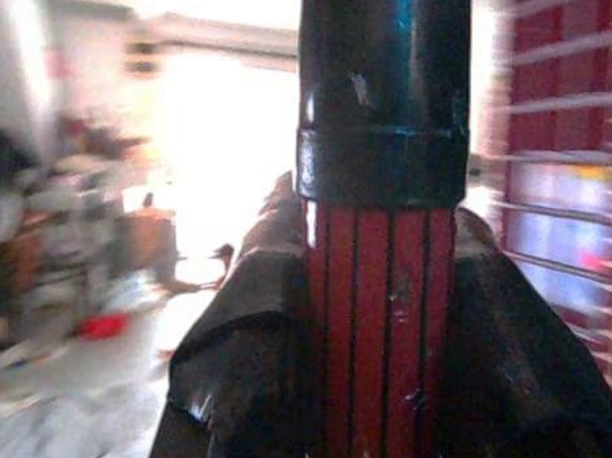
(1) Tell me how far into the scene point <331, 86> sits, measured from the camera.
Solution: The camera is 6.2 cm from point <331, 86>.
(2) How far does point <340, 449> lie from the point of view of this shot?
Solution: It's roughly 7.1 cm from the lens.
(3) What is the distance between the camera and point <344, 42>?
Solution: The depth is 6.1 cm.
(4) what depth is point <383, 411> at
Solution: I'd say 6.7 cm.
